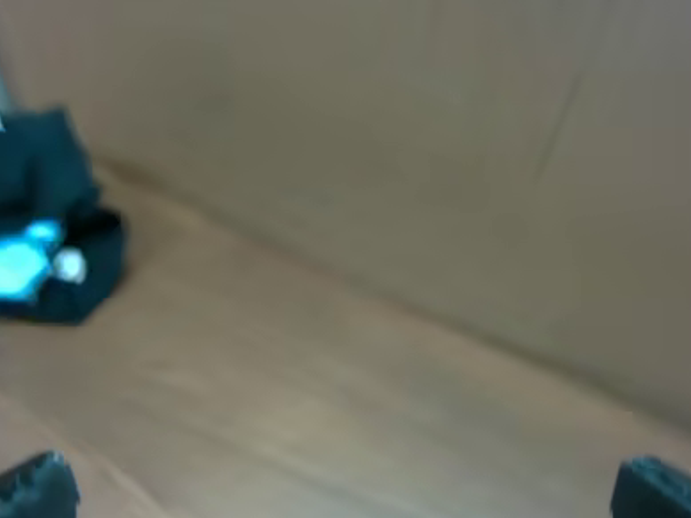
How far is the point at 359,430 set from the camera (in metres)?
0.593

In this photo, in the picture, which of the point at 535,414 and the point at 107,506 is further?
the point at 535,414

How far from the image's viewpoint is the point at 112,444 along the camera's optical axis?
543 mm

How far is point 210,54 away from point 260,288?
29.3 cm

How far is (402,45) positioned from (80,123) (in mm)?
588

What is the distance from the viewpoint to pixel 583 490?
568 mm

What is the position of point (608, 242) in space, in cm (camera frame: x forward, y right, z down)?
(56.7, 25.9, -1.6)

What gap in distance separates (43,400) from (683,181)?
63.6cm

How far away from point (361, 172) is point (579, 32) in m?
0.275

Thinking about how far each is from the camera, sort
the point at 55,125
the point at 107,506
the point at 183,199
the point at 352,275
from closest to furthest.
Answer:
the point at 107,506 → the point at 55,125 → the point at 352,275 → the point at 183,199

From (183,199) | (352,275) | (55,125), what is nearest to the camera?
(55,125)

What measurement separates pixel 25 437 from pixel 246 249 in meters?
0.370

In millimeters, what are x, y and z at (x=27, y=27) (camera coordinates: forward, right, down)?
(843, -464, -339)

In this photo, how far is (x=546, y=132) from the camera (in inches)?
21.07

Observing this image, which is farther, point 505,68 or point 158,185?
point 158,185

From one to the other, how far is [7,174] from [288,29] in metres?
0.328

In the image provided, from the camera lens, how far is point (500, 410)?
2.090 feet

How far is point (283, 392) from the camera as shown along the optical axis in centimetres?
61.9

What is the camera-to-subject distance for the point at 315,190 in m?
0.722

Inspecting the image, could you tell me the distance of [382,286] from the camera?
2.480 feet

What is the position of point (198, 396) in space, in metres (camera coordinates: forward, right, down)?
(0.600, -0.154, 0.145)

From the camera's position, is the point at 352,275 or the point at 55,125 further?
the point at 352,275

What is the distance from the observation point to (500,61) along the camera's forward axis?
520mm
